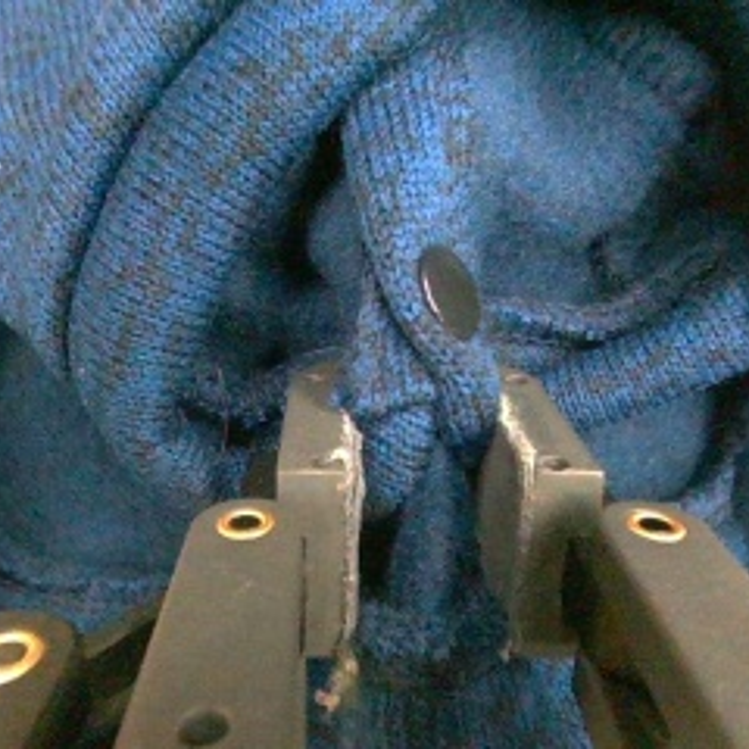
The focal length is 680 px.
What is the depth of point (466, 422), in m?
0.09
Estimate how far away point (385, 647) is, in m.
0.09
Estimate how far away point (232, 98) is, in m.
0.08
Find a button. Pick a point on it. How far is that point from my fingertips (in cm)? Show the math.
Where the fingertips would meet: pixel (407, 419), depth ≈ 11.4 cm
Button: pixel (447, 291), depth ≈ 9.0 cm
Forward = object depth − fingertip depth = 9.0 − 11.4 = -2.4 cm
Right of the fingertips ≈ 0.3 cm
Down from the fingertips ≈ -1.8 cm
Distance = √(forward² + right² + down²) = √((-2.4)² + 0.3² + (-1.8)²) = 3.0 cm
